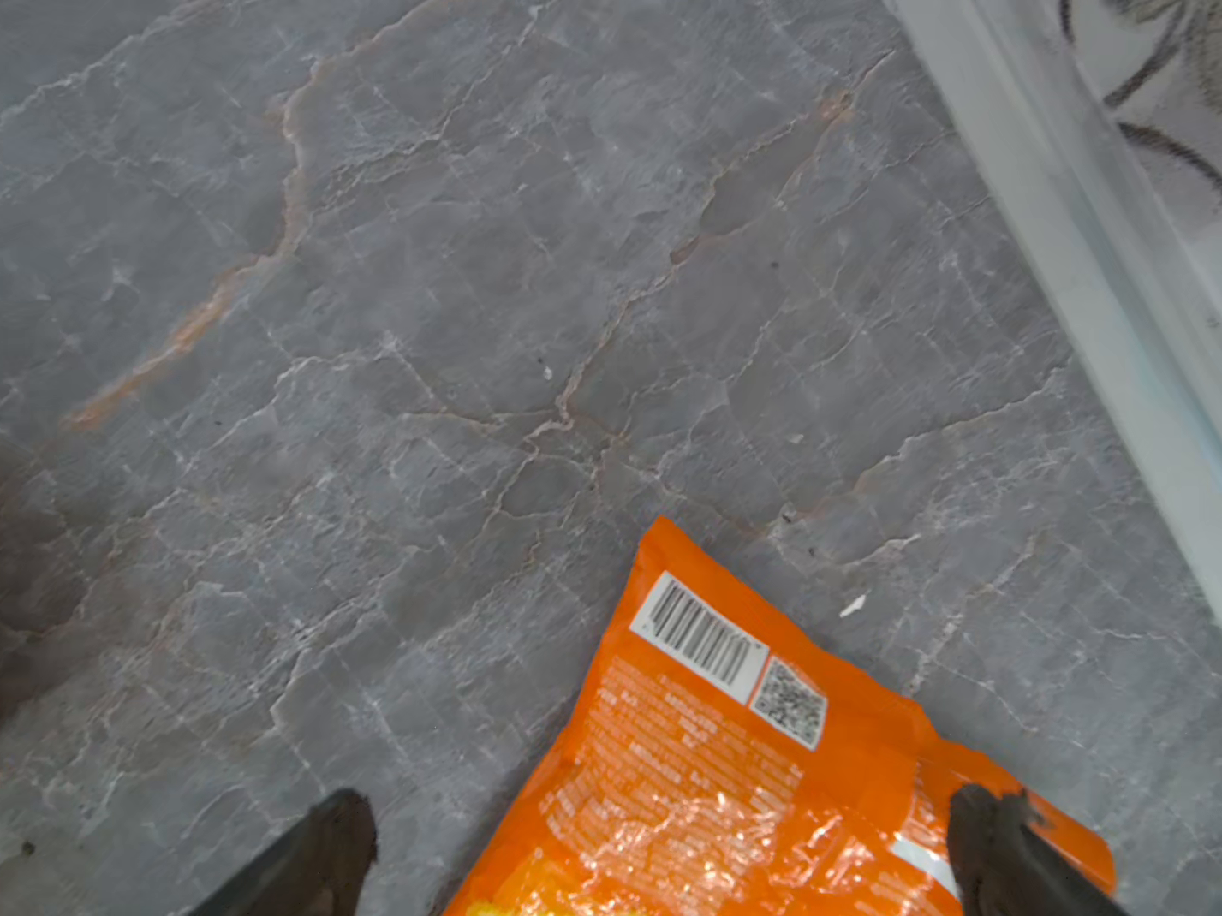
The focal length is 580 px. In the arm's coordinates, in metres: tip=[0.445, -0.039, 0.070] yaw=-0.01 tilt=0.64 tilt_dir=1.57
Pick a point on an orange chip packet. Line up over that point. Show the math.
Orange chip packet: at (710, 875)
Where the gripper would land: (649, 766)
Offset right in the picture ≈ 0.013 m
Offset up in the picture ≈ -0.021 m
Picture right, in the arm's axes = (cos(yaw), sin(yaw)) = (cos(-0.01), sin(-0.01)) = (1.000, -0.010)
Picture up, in the arm's axes = (-sin(yaw), cos(yaw)) = (0.010, 1.000)
Move = offset right * picture right + offset up * picture up = 0.013 * (1.000, -0.010) + (-0.021) * (0.010, 1.000) = (0.013, -0.021) m
Target = tip + move = (0.445, -0.039) + (0.013, -0.021) = (0.458, -0.060) m
Length of the move = sqrt(0.013^2 + (-0.021)^2) = 0.025 m
Lined up already (within 0.02 m)? 0.025 >= 0.02, so no
